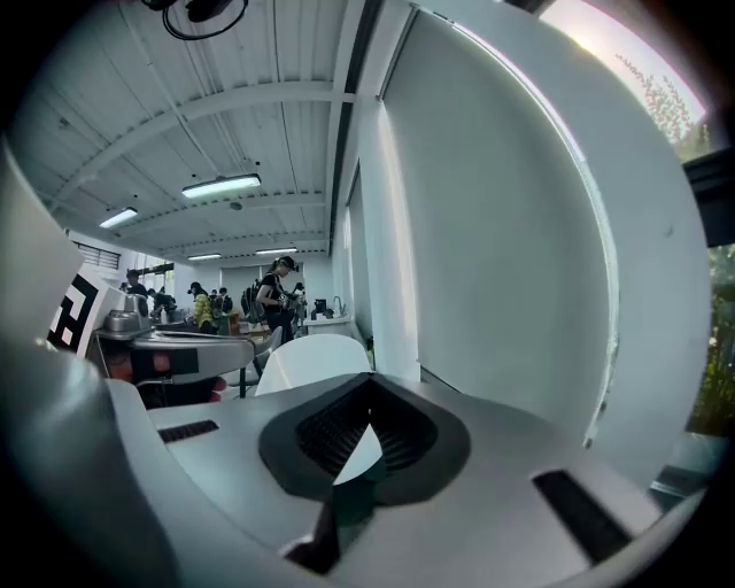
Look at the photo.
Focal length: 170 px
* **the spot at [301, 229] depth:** 163 in
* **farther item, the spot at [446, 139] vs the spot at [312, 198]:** the spot at [312, 198]
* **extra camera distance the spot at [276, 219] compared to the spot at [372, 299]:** 97 in
